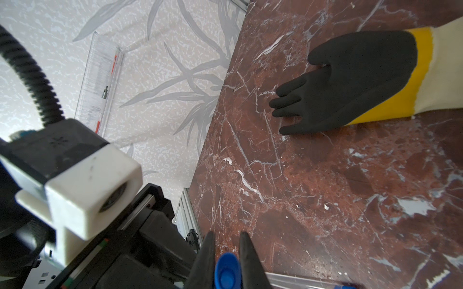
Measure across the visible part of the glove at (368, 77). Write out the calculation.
Physical span ~ 10.2 cm
Edges: (361, 31), (376, 120)
Span in the image = sqrt((376 - 361)**2 + (120 - 31)**2) = 90 px
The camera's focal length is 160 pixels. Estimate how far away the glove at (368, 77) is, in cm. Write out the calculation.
Depth = focal length * physical span / span in the image = 160 * 10.2 / 90 = 18.1 cm
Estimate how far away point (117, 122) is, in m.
0.561
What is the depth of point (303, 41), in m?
0.300
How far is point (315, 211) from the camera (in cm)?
21.8
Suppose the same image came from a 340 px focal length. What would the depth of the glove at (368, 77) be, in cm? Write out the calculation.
Depth = focal length * physical span / span in the image = 340 * 10.2 / 90 = 38.5 cm
